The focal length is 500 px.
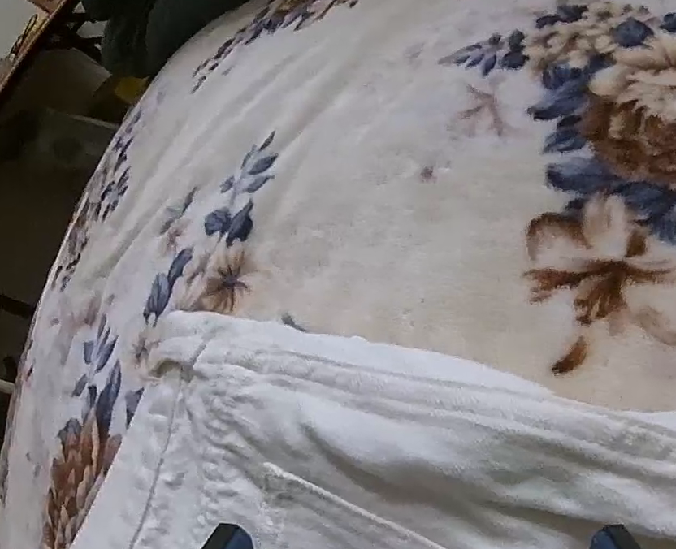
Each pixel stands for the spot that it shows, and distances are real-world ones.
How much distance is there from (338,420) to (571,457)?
70 millimetres

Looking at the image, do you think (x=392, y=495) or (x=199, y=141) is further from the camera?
(x=199, y=141)

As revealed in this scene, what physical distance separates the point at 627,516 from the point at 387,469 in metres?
0.067

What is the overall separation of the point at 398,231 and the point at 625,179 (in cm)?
10.4

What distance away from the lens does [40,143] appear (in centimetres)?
109.2

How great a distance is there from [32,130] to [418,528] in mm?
1312

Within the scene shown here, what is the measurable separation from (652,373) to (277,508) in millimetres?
138

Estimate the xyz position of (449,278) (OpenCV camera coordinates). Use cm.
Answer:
(4.6, 0.1, 20.6)

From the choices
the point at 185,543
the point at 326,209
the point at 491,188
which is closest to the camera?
the point at 185,543

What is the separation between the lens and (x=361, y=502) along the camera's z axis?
0.139 meters

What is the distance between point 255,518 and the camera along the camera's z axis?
159 mm

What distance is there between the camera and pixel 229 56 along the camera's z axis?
452 millimetres

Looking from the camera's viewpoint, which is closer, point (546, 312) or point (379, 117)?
point (546, 312)

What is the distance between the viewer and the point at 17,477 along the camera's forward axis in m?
0.411

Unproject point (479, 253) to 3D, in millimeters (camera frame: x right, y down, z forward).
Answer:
(58, -10, 203)

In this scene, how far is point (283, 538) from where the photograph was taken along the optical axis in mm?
150

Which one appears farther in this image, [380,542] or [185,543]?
[185,543]

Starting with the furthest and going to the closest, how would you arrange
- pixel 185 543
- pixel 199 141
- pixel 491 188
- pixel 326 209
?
pixel 199 141, pixel 326 209, pixel 491 188, pixel 185 543

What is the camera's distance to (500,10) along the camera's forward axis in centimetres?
27.4

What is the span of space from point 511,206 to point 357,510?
5.46 inches

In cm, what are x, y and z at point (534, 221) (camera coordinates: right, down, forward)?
(7.9, -2.4, 19.6)

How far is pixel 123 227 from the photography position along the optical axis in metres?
0.420

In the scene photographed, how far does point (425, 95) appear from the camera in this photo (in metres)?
0.267
